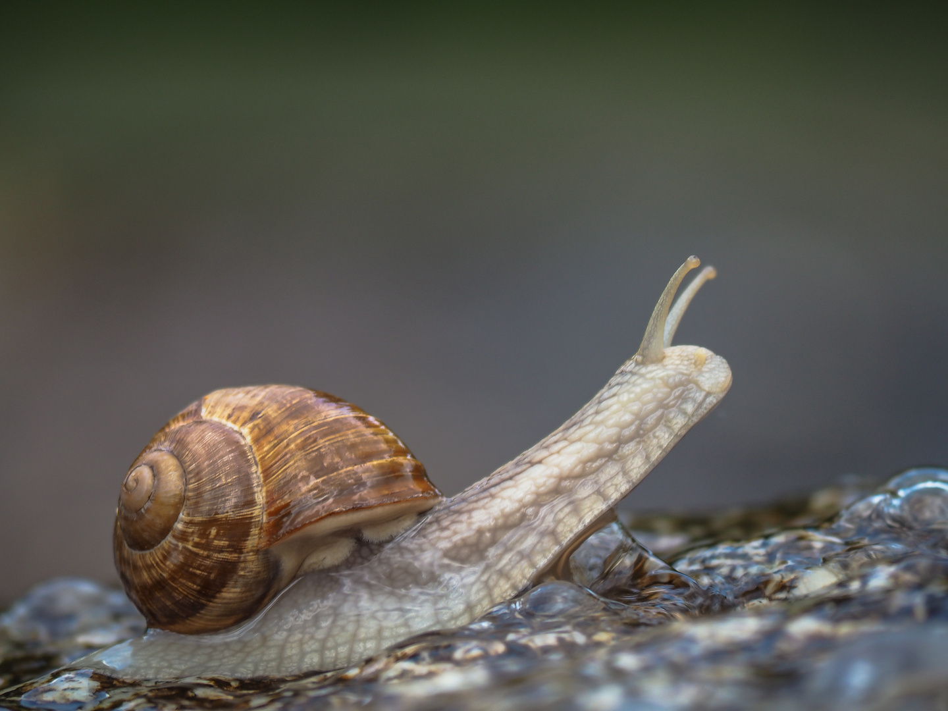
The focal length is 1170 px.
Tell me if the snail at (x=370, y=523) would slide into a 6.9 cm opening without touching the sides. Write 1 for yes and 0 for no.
1

